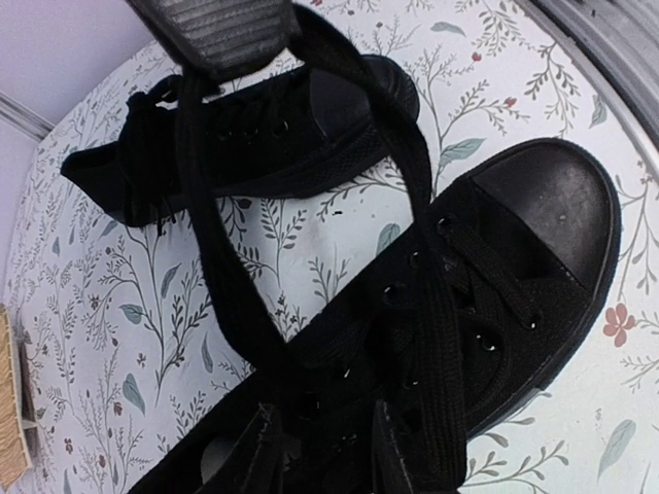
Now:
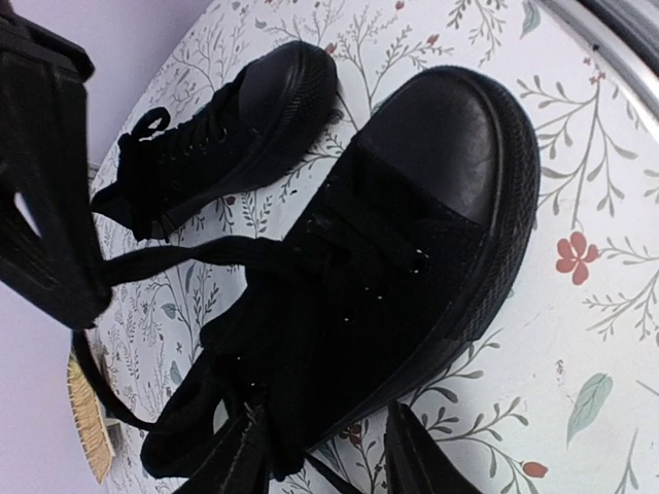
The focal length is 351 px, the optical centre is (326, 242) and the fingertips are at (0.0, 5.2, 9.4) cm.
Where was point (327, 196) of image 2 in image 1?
[447, 234]
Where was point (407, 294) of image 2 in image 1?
[517, 346]
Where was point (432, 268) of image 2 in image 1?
[544, 323]
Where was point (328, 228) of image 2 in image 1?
[450, 269]
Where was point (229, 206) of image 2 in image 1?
[240, 209]
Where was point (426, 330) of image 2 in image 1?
[524, 380]
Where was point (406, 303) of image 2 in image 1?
[514, 353]
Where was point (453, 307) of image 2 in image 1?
[551, 360]
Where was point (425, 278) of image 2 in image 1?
[535, 332]
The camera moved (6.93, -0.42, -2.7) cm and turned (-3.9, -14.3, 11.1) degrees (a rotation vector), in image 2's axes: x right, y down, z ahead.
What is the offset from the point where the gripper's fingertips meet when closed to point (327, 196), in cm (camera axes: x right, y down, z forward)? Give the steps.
In image 1: (447, 234)
Lens distortion: small
Without the rotation = (447, 234) rotated by (3.9, 14.3, -11.1) degrees = (550, 172)
Disparity in x = 550 − 327 = 223 px
Pixels from centre = 550 − 326 = 224 px
Depth = (focal length × move right − pixels from centre × move ahead) ÷ disparity = (351 × 6.93 − 224 × (-2.7)) ÷ 223 = (2432.43 − (-604.8)) ÷ 223 = 3037.23 ÷ 223 = 13.6 cm
Right of the camera = (x − centre x) × depth ÷ focal length = (327 − 326) × 13.6 ÷ 351 = 0.0 cm
Down from the camera = (y − centre y) × depth ÷ focal length = (196 − 242) × 13.6 ÷ 351 = -1.8 cm
Offset = (right, down, depth) − fingertips = (0.0, -1.8, 13.6) − (0.0, 5.2, 9.4) = (0.0, -7.0, 4.2) cm
Between the fingers? no
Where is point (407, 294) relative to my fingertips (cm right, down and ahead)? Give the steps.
In image 1: (517, 346)
Lens distortion: too large to triangulate
Estimated depth ≈ 11.6 cm
Right of the camera = (x − centre x) × depth ÷ focal length = (407 − 326) × 11.6 ÷ 351 = 2.7 cm
Down from the camera = (y − centre y) × depth ÷ focal length = (294 − 242) × 11.6 ÷ 351 = 1.7 cm
Offset = (right, down, depth) − fingertips = (2.7, 1.7, 11.6) − (0.0, 5.2, 9.4) = (2.7, -3.5, 2.2) cm
Between the fingers? no
